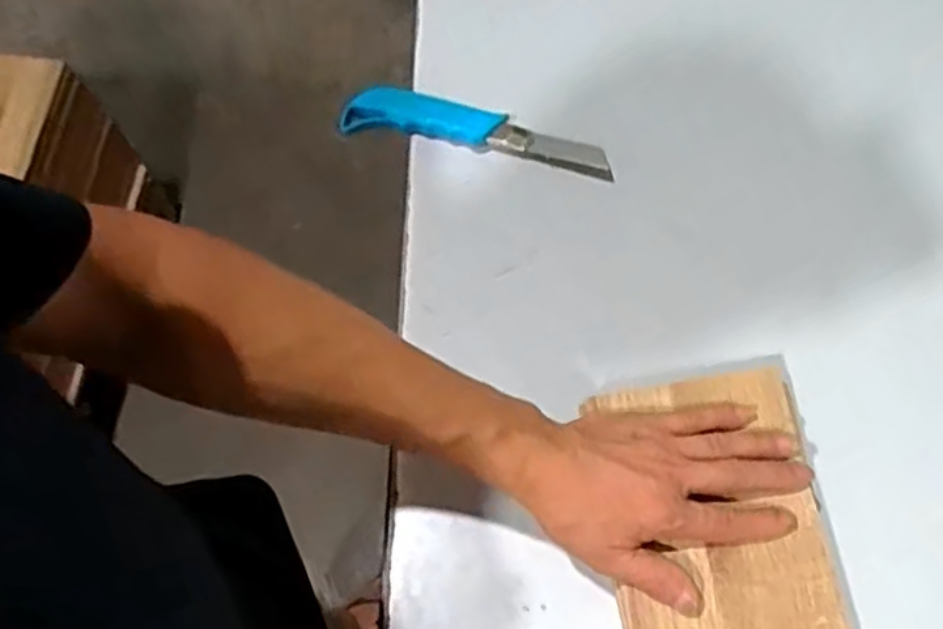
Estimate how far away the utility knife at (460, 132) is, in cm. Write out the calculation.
Edges: (343, 108), (605, 154)
True span across the line of sight ≈ 21.0 cm
Span in the image = √((605 − 343)² + (154 − 108)²) = 266 px
Focal length ≈ 830 px
Distance from the camera = focal length × true span / span in the image = 830 × 21.0 / 266 = 65.5 cm
